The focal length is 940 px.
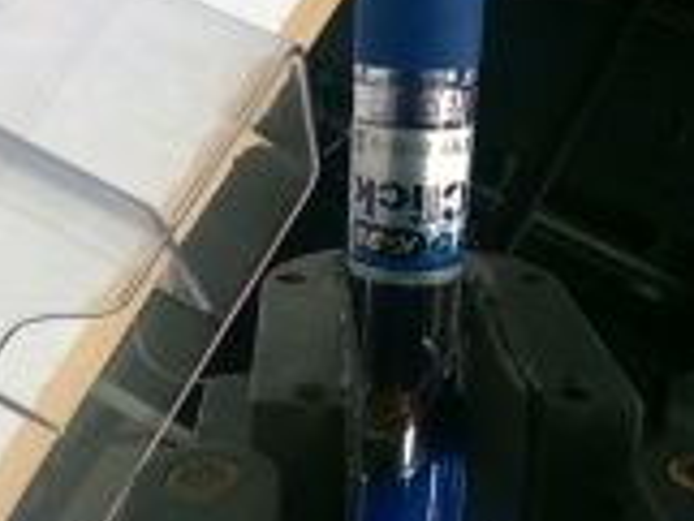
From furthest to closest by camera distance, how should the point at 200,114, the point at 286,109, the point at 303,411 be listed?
the point at 286,109
the point at 200,114
the point at 303,411

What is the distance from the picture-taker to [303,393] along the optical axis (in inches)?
3.13

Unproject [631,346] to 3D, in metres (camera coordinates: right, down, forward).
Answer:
(0.624, 0.191, 2.078)

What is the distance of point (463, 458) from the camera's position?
0.10 metres

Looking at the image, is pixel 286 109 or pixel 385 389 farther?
pixel 286 109

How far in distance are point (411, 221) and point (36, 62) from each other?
112mm

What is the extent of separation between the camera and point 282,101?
19.8 cm

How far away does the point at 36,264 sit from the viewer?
16.1 cm

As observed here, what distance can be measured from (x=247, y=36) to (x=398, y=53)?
95 millimetres

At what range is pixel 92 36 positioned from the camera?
0.18m

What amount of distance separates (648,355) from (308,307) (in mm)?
2094

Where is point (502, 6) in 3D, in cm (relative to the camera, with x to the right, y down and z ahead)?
(24.4, -40.2, 149.8)

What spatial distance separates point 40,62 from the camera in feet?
0.58

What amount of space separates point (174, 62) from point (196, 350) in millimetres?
71

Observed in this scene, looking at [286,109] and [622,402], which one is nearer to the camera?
[622,402]

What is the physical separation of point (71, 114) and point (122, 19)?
0.073 feet

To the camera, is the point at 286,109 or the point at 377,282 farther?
the point at 286,109

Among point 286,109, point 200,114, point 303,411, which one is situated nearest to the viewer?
point 303,411

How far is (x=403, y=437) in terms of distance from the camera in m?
0.09

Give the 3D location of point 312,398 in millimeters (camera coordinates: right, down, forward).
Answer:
(-3, 12, 79)

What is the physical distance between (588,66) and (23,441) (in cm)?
135.6

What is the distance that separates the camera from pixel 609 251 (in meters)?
2.12

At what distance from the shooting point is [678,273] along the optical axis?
2080mm
